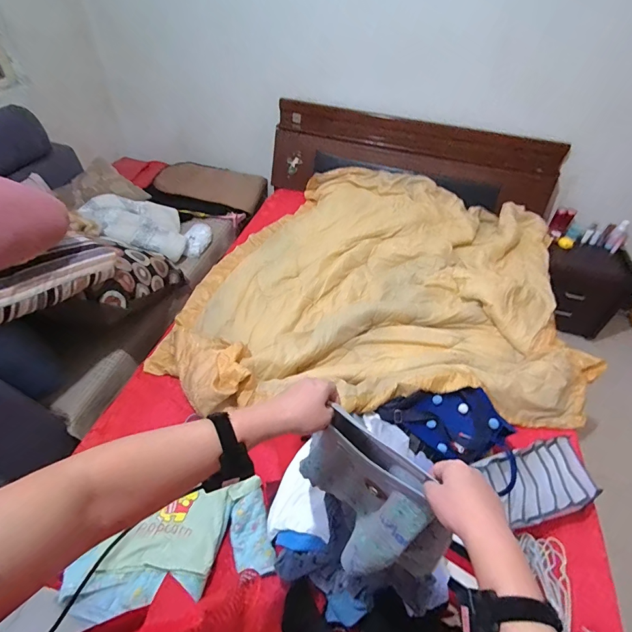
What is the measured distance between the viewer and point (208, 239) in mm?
2042

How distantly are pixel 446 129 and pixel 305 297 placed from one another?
134.3 cm

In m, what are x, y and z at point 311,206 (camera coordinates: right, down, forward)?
(-0.028, -0.636, 2.209)

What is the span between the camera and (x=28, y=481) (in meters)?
0.345

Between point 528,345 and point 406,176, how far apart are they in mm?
1160

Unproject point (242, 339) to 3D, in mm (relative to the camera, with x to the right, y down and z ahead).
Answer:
(-285, 90, 1481)

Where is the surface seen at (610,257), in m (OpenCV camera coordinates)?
(1.663, -0.333, 2.156)

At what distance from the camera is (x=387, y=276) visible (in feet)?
5.917

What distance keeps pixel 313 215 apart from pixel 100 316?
47.17 inches

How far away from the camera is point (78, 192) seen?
7.033 ft

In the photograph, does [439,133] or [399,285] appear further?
[439,133]

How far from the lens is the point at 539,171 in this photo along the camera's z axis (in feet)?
6.828

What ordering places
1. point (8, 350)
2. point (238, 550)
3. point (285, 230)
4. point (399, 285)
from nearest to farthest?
point (238, 550)
point (8, 350)
point (399, 285)
point (285, 230)

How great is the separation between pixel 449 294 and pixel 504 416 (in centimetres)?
62.4

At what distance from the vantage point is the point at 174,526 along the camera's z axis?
98.6 cm

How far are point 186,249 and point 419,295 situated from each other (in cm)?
117.1

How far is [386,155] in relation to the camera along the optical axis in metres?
2.261

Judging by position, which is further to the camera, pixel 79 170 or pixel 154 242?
pixel 79 170

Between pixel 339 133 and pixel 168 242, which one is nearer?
pixel 168 242

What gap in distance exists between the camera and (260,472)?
1.163 m

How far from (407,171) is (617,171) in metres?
1.091

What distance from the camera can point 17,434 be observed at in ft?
3.971

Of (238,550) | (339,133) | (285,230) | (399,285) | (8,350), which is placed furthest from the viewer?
(339,133)
